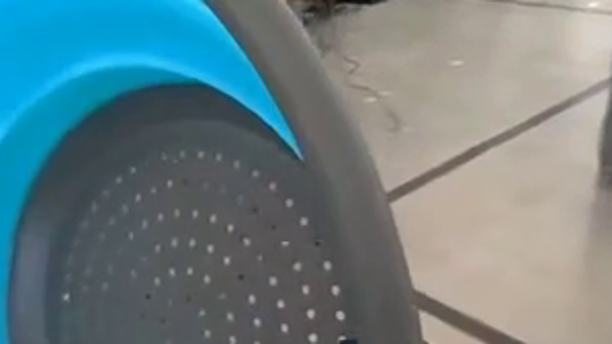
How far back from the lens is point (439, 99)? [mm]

3545 millimeters or so.

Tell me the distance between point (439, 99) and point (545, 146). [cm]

Around 70.4 centimeters.

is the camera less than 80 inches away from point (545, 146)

No

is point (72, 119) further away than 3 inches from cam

Yes

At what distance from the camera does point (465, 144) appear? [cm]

Close to 304.3 centimeters.

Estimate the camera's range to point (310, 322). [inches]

5.6 inches, roughly.

